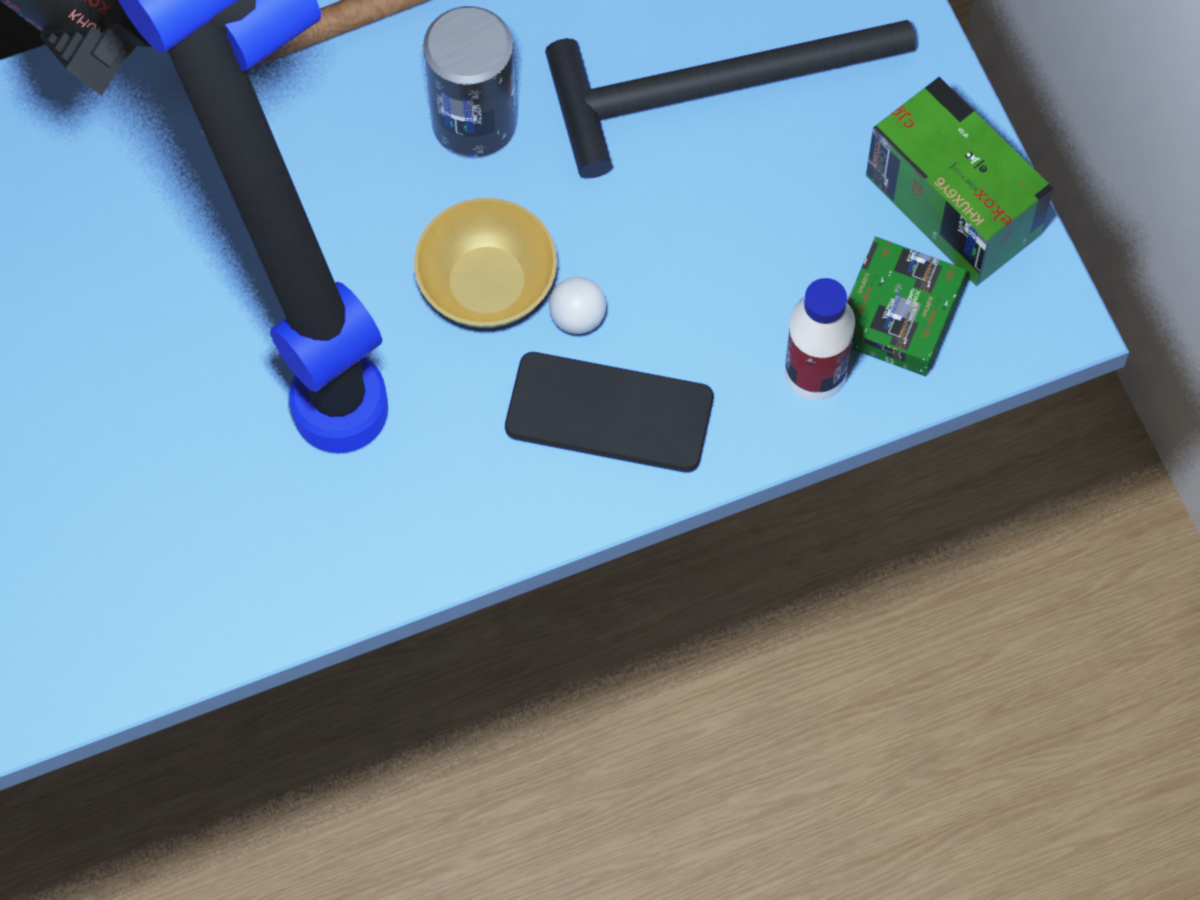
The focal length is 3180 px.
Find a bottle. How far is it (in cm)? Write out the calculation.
Position in the image: (819, 341)
Endpoints: (789, 334), (851, 343)
Span in pixels = √((851 − 789)² + (343 − 334)²) = 63 px
Physical span ≈ 4.5 cm
Distance from the camera = focal length × physical span / span in pixels = 3180 × 4.5 / 63 = 227.1 cm
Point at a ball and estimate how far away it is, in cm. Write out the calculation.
Position in the image: (577, 305)
Endpoints: (549, 305), (605, 305)
Span in pixels = 605 − 549 = 56 px
Physical span ≈ 4.1 cm
Distance from the camera = focal length × physical span / span in pixels = 3180 × 4.1 / 56 = 232.8 cm
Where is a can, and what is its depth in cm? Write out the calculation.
Position in the image: (471, 81)
Endpoints: (427, 84), (514, 79)
Span in pixels = √((514 − 427)² + (84 − 79)²) = 87 px
Physical span ≈ 6.4 cm
Distance from the camera = focal length × physical span / span in pixels = 3180 × 6.4 / 87 = 233.9 cm
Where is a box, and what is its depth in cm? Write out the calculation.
Position in the image: (903, 304)
Endpoints: (880, 359), (920, 252)
Span in pixels = √((920 − 880)² + (359 − 252)²) = 114 px
Physical span ≈ 8.7 cm
Distance from the camera = focal length × physical span / span in pixels = 3180 × 8.7 / 114 = 242.7 cm
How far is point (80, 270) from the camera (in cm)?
240.0
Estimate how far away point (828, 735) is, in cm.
289.0
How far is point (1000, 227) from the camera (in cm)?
232.3
